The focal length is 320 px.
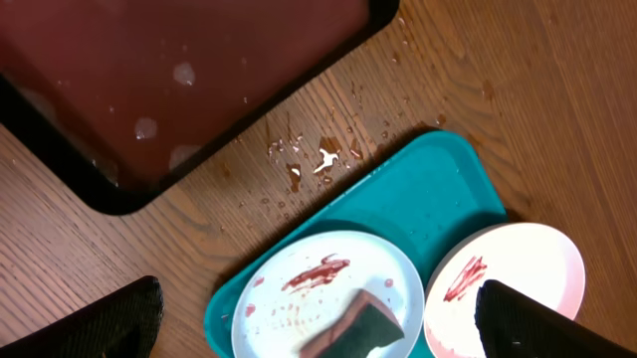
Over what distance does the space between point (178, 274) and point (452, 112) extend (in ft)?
0.96

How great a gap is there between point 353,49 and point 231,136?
0.400 ft

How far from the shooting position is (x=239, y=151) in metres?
0.27

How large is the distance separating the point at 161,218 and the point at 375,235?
0.19 m

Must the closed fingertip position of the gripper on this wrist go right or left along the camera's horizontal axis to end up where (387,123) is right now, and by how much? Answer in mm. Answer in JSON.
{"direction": "right", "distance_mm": 64}

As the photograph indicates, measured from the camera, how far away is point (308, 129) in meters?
0.28

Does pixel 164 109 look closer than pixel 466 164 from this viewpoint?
Yes

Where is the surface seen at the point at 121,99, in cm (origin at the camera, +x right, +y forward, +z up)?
(-14.7, 24.0, 6.0)

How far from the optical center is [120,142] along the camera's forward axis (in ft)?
0.80

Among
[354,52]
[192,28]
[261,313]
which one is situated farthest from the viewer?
[261,313]

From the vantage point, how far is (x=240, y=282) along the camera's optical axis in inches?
11.18

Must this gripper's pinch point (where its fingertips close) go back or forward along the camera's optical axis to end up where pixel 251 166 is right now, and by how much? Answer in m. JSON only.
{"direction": "forward", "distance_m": 0.182}

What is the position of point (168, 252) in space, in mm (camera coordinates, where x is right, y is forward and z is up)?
(-128, 275, -61)

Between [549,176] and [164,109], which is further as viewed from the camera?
[549,176]

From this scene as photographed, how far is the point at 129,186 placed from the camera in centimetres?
25.2

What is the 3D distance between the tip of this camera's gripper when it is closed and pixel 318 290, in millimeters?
227

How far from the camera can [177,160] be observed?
25.7 cm

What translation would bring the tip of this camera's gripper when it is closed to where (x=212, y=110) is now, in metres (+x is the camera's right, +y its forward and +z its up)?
(-0.084, 0.161, 0.089)

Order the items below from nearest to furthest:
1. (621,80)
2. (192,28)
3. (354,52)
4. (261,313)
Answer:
(192,28) < (354,52) < (261,313) < (621,80)

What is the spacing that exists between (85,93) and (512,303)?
0.28 metres

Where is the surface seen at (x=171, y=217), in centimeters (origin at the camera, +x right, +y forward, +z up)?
(-12.4, 27.0, -3.1)

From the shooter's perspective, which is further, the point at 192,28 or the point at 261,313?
the point at 261,313

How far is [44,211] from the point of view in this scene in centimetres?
24.6

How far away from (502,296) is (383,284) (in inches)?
10.05

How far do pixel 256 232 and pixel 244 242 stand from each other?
1.4 centimetres

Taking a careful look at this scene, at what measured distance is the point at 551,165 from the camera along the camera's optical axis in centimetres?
35.6

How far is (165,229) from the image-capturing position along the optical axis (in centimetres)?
27.0
